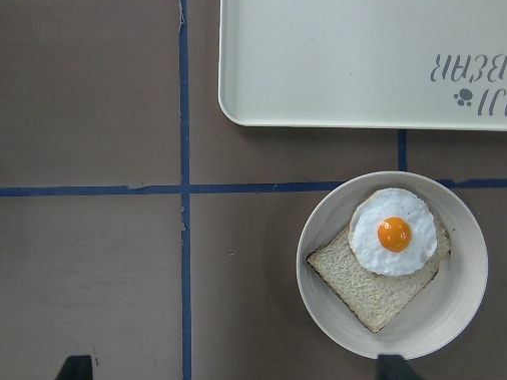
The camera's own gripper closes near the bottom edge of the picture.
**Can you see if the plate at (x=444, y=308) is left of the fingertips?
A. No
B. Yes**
A

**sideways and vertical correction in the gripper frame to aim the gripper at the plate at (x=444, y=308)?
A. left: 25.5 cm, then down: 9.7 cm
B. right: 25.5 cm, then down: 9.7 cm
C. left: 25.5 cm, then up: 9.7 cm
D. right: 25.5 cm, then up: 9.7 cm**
B

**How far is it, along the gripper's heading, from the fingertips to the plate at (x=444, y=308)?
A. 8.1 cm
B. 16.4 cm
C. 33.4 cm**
C

